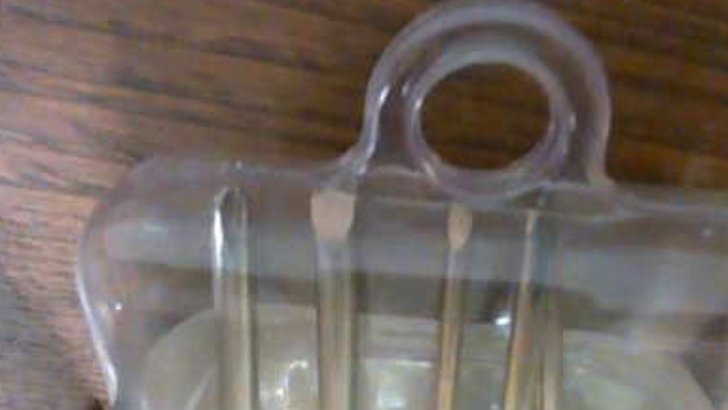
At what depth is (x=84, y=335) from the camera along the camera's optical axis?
92 mm

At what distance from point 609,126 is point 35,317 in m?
0.084

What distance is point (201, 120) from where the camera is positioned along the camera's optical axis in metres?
0.079

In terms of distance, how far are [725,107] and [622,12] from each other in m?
0.019

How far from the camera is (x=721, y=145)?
0.078 meters

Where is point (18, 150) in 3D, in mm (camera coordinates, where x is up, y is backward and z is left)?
(7, -81, 43)

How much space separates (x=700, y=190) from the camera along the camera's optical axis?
79 millimetres

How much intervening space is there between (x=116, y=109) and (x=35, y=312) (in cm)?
3.4

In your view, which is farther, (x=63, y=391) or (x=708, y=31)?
(x=63, y=391)

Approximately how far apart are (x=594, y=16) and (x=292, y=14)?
0.036m

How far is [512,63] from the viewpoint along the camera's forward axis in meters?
0.074

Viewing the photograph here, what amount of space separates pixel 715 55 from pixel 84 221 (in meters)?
0.084

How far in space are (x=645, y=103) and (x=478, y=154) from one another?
0.022 m

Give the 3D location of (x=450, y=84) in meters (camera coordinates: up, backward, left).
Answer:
(0.015, -0.075, -0.011)

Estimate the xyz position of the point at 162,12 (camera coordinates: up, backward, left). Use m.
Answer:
(0.022, -0.074, 0.023)

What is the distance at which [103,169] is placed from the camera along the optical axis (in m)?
0.081

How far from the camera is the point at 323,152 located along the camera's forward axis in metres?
0.080

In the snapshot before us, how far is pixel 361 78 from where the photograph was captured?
0.076m

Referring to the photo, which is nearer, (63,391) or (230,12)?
(230,12)

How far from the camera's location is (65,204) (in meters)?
0.083
